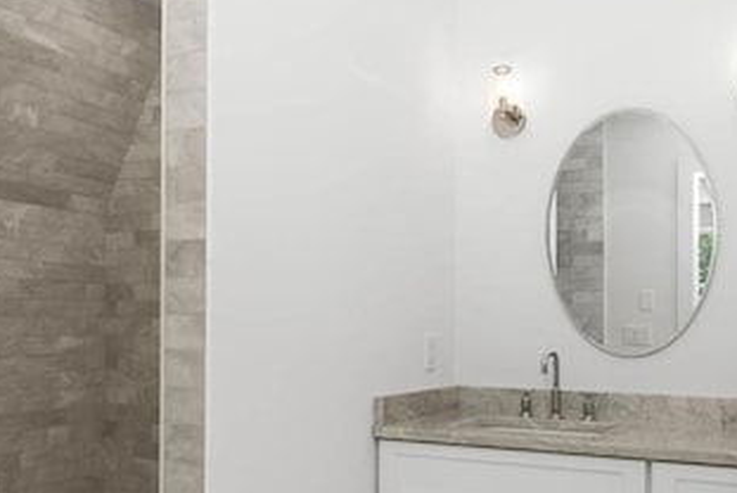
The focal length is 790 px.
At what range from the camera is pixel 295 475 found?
203cm

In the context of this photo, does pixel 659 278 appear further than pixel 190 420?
Yes

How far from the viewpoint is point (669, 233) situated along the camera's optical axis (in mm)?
2591

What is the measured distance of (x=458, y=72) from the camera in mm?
3048

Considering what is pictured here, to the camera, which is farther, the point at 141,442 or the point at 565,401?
the point at 141,442

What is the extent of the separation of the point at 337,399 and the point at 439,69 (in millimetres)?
1324

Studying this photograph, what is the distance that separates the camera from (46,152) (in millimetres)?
3564

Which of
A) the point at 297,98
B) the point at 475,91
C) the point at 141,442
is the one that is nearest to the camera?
the point at 297,98

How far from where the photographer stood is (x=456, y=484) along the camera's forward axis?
224 cm

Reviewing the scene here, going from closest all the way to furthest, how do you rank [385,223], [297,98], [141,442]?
[297,98]
[385,223]
[141,442]

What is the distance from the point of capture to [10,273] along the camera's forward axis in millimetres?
3590

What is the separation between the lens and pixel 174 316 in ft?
6.03

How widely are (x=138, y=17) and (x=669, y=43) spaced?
228 cm

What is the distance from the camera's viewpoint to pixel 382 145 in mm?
2525

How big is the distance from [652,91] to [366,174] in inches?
41.6

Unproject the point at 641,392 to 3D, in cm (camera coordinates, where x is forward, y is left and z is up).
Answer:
(257, -93, -50)

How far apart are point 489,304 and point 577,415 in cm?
52

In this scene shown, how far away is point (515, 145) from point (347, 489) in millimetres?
1399

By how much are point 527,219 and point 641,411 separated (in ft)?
2.61

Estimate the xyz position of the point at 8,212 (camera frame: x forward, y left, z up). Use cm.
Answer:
(358, 154, 13)

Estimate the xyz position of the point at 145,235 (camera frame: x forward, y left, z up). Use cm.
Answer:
(395, 107, 4)

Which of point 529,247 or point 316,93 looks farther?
point 529,247

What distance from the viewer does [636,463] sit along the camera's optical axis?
198 centimetres
